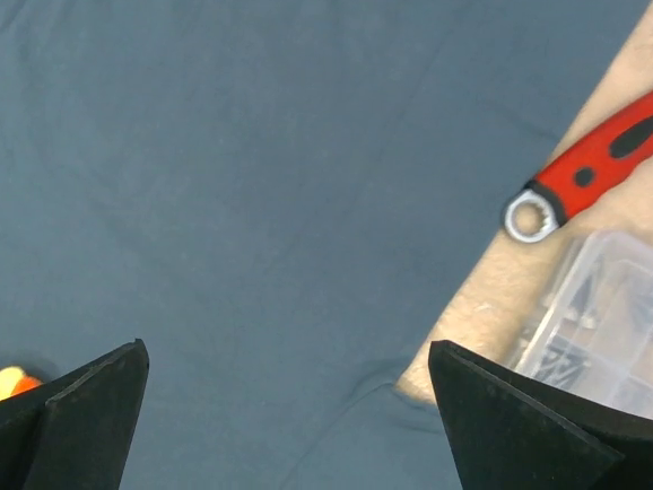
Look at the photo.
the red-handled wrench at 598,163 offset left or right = Right by 191 mm.
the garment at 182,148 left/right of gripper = Left.
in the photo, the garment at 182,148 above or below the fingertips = Above.
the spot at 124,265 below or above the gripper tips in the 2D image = Above.
